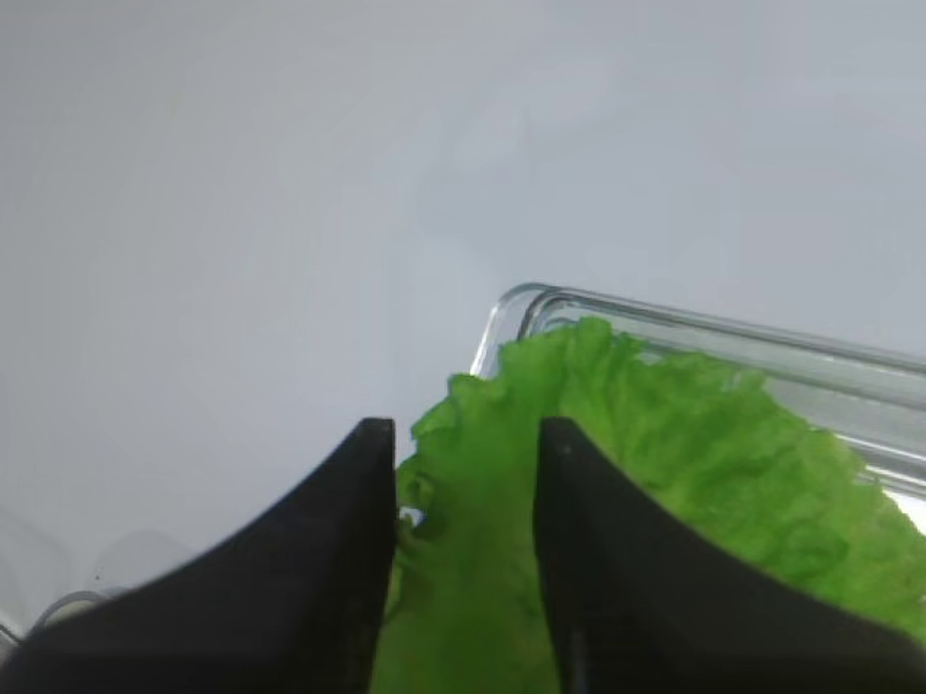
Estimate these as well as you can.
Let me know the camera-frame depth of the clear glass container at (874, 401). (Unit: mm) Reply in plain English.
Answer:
160 mm or so.
